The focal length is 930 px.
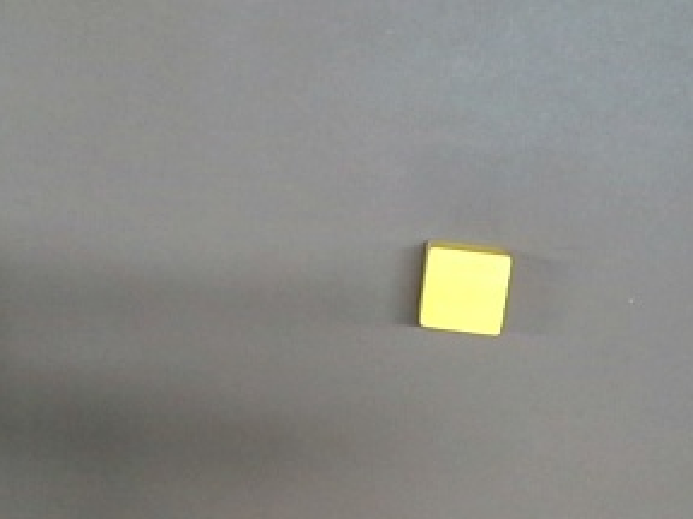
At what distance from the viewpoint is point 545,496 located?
61.5 cm

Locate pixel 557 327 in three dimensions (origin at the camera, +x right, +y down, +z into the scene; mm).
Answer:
(138, 45, 603)

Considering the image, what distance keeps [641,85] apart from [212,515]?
0.40m

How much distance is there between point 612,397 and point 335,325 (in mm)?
189

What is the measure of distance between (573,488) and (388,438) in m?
0.13

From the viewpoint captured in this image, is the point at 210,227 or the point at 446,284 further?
the point at 210,227

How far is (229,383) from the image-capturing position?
0.62 m

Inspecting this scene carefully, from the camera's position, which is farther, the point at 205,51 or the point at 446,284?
the point at 205,51

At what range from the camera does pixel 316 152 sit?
23.70 inches

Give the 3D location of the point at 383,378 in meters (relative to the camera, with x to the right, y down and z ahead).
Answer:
(0.025, 0.080, 0.615)

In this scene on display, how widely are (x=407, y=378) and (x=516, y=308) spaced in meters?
0.08

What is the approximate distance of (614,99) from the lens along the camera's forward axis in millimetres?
586

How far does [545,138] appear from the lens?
591 mm

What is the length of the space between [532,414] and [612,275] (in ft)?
0.34

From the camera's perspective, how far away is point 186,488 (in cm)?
63.2

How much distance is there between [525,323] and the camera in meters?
0.60

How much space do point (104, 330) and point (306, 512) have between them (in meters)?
0.18

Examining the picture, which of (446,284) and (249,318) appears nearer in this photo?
(446,284)

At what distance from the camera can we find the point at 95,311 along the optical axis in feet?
2.04

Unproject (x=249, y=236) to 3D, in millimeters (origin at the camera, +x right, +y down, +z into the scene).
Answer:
(-62, -14, 611)

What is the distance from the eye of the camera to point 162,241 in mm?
615
